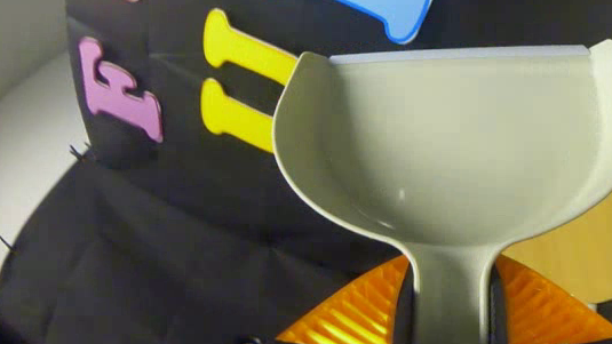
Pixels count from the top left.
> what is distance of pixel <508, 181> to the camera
It's about 5.6 in away.
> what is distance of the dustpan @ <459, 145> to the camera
It's about 6.1 in away.
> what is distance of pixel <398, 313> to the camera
It's about 4.0 in away.
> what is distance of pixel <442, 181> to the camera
It's about 6.1 in away.
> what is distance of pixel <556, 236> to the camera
It's about 17.9 in away.
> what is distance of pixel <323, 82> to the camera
It's about 7.5 in away.
